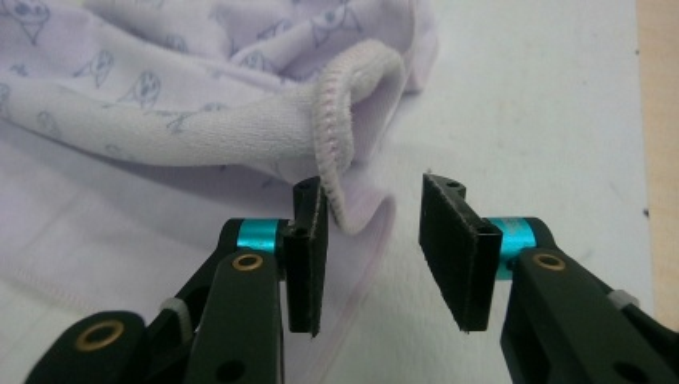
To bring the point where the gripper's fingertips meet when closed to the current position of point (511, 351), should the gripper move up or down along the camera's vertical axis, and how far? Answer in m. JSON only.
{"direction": "down", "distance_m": 0.026}

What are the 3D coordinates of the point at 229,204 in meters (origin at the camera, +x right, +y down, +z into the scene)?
(-0.053, 0.006, 0.168)

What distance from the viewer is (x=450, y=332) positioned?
126mm

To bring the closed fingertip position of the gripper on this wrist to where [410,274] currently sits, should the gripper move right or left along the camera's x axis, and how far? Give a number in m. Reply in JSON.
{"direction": "right", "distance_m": 0.020}

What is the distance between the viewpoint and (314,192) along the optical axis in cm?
9.1

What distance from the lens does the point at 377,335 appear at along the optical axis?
0.127m

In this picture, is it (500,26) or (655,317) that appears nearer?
(655,317)

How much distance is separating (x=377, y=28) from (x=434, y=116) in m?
0.061

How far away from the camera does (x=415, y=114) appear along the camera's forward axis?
195 millimetres

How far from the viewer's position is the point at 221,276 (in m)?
0.064

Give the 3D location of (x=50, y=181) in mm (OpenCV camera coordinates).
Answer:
(-156, -5, 187)

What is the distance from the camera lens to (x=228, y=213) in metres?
0.165

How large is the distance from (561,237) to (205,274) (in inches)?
5.53

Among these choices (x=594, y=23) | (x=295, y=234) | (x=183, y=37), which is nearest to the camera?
(x=295, y=234)

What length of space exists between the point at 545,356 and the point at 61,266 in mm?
186

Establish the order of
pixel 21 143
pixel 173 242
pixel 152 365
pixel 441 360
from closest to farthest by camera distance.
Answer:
pixel 152 365
pixel 441 360
pixel 173 242
pixel 21 143

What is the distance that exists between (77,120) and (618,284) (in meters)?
0.237

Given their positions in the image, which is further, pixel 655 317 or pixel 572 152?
pixel 572 152

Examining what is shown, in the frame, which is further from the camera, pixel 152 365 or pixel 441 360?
pixel 441 360

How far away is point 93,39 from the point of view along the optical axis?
180 millimetres

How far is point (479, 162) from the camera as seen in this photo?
0.561 ft

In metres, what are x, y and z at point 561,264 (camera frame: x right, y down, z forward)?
(0.043, 0.014, 0.067)

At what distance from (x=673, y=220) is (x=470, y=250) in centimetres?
13.5

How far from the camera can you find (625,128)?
17.7cm

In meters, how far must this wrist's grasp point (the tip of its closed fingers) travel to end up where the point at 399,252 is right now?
0.042

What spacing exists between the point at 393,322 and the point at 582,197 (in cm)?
10.3

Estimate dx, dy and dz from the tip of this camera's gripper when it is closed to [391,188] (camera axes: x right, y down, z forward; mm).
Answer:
(16, -8, 54)
